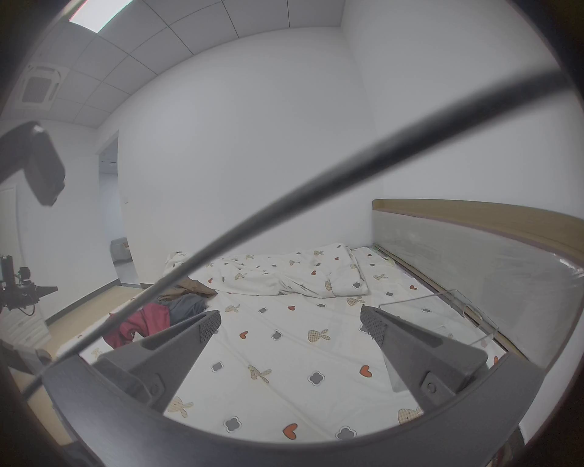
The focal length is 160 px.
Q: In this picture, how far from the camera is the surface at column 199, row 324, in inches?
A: 2.7 in, roughly.
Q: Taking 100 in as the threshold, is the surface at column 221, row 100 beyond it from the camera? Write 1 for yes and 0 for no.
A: 0
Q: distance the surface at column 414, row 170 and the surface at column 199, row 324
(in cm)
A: About 123.5 cm apart.
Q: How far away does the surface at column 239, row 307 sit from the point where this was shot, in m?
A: 0.758 m or so.
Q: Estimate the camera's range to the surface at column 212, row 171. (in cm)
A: Close to 130.0 cm.
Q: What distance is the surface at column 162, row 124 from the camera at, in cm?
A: 116.5 cm.
